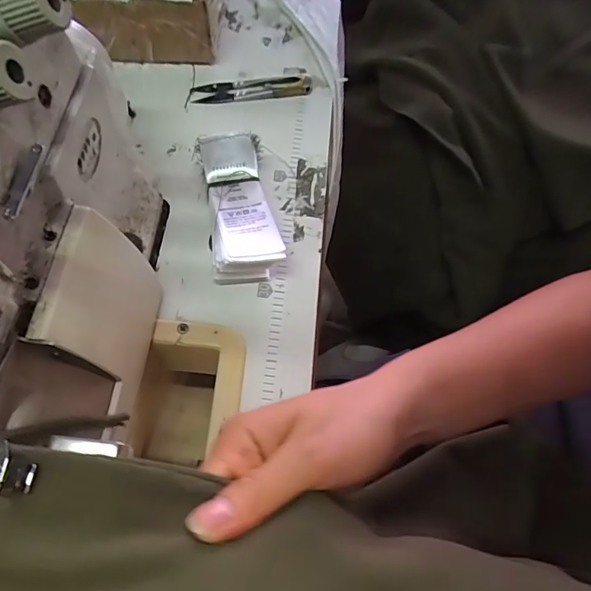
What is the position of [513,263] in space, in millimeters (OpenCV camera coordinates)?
(305, -44, 665)

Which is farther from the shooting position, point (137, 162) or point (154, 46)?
point (154, 46)

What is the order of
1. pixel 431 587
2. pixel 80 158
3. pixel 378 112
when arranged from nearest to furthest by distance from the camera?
pixel 431 587 → pixel 80 158 → pixel 378 112

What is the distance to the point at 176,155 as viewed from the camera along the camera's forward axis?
0.375 metres

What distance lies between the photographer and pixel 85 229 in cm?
22.8

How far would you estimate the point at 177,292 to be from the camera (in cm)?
32.3

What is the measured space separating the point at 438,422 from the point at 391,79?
0.548 meters

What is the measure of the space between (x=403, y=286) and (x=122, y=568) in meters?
0.597

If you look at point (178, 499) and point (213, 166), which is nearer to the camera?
point (178, 499)

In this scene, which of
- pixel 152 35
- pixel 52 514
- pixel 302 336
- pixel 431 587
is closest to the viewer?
pixel 52 514

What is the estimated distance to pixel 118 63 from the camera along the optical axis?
1.339ft

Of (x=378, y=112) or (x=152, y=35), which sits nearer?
(x=152, y=35)

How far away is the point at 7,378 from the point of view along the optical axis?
0.196 metres

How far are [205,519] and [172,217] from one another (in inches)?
8.95

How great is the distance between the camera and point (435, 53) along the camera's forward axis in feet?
2.241

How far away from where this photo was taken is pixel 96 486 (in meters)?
0.173

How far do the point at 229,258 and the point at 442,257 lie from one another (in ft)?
1.511

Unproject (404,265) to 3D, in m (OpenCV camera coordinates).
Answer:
(0.162, -0.045, 0.702)

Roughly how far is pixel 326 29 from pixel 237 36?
0.270 feet

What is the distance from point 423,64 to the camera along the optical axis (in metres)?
0.678

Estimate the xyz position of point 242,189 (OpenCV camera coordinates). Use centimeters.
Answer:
(-3.8, -7.6, 33.4)

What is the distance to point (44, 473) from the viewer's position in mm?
172

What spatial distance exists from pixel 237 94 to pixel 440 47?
43.0 centimetres
